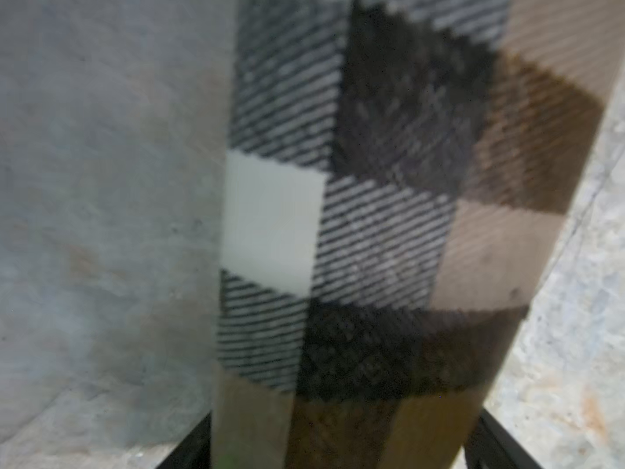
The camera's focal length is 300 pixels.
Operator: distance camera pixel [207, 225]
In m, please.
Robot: Approximately 0.08 metres.
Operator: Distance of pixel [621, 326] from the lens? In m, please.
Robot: Approximately 0.09 metres.
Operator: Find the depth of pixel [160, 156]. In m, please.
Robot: Approximately 0.07 metres.
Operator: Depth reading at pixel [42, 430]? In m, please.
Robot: Approximately 0.10 metres.
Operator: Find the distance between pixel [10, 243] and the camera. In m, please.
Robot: Approximately 0.08 metres.
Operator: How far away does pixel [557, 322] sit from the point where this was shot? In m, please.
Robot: Approximately 0.09 metres.
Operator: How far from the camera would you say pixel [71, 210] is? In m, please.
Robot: Approximately 0.08 metres.
